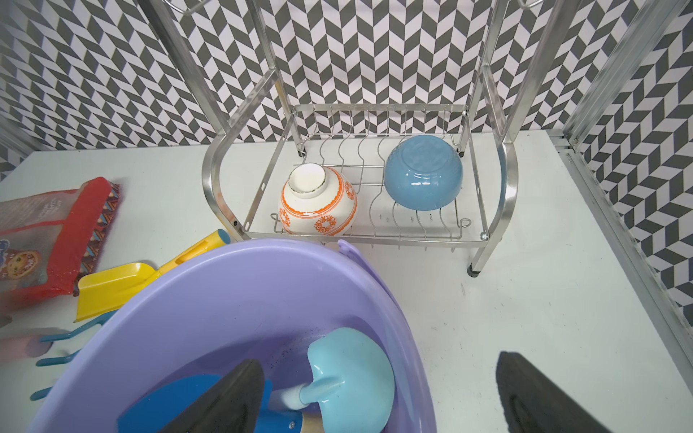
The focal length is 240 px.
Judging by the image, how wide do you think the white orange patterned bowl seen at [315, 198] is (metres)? 0.098
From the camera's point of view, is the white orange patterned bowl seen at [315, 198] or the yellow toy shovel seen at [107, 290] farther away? yellow toy shovel
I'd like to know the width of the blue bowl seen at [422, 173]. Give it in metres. 0.102
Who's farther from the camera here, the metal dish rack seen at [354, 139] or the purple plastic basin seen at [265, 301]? metal dish rack
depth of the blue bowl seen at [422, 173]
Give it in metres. 0.311
